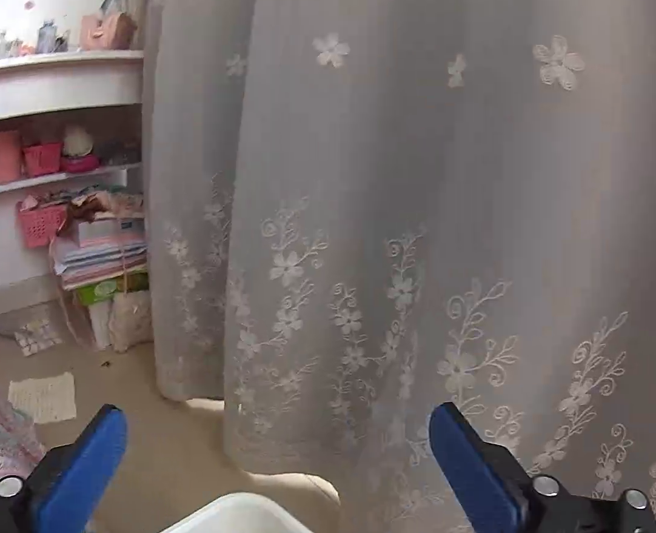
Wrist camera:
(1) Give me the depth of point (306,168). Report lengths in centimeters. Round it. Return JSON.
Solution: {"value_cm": 39}
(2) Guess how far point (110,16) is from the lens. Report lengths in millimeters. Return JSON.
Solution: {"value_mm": 539}
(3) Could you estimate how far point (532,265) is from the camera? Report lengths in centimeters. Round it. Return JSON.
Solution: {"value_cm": 24}
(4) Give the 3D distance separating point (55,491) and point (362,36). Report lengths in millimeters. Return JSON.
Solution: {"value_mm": 413}
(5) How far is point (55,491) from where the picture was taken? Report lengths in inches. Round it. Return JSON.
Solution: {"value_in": 2}
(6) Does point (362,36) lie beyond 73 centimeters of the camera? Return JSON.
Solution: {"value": false}
